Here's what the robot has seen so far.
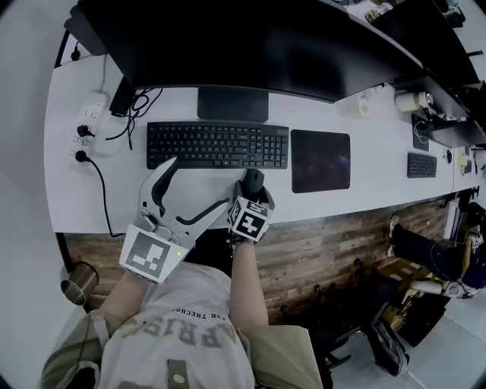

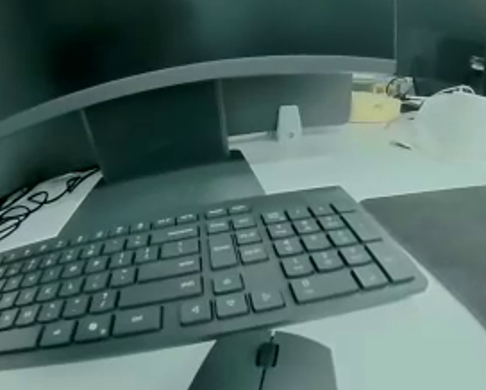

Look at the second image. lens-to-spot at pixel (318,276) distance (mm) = 144
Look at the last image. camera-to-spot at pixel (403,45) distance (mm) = 698
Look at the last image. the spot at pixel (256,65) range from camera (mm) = 265
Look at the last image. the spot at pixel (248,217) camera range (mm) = 206
